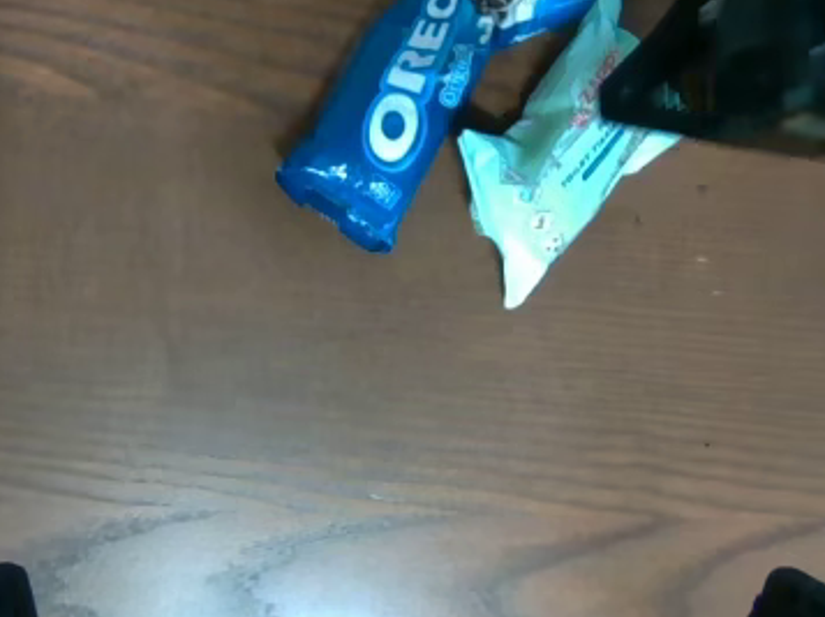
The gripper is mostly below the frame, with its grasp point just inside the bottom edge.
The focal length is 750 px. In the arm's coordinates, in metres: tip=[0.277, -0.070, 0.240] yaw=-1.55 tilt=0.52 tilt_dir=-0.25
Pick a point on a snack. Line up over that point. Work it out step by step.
Snack: pixel (546, 172)
Going straight down, the gripper lands at: (304, 437)
Error right in the image ~ 0.099 m
Error up in the image ~ 0.115 m
Image right, in the arm's axes = (cos(yaw), sin(yaw)) = (cos(-1.55), sin(-1.55)) = (0.021, -1.000)
Image up, in the arm's axes = (-sin(yaw), cos(yaw)) = (1.000, 0.021)
Move = error right * image right + error up * image up = 0.099 * (0.021, -1.000) + 0.115 * (1.000, 0.021) = (0.117, -0.097) m
New position = tip + move = (0.277, -0.070) + (0.117, -0.097) = (0.394, -0.167) m
Length of the move = sqrt(0.117**2 + (-0.097)**2) = 0.152 m
Lined up before moving (within 0.02 m)? 0.152 >= 0.02, so no
